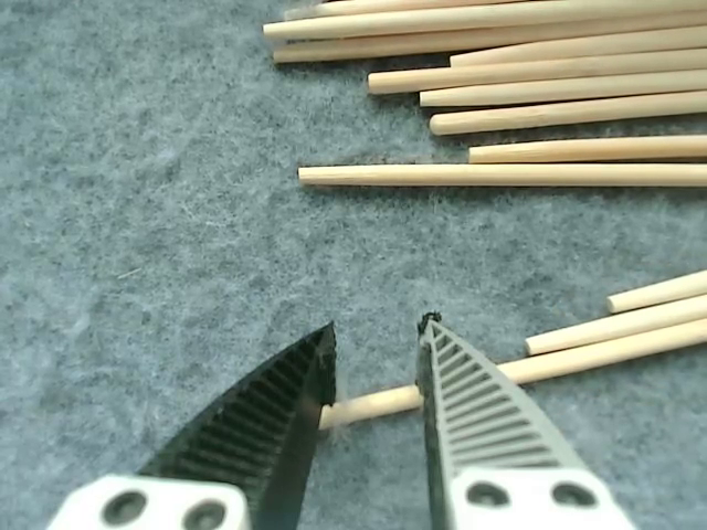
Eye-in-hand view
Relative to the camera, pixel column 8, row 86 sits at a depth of 15 cm.
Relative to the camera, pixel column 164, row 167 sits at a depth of 14 cm.
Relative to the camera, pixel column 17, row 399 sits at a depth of 14 cm.
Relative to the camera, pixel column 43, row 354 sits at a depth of 14 cm.
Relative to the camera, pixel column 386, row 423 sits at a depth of 13 cm.
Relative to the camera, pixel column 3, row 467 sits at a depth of 14 cm.
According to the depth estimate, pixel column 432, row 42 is 13 cm from the camera.
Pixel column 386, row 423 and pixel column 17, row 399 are 10 cm apart.
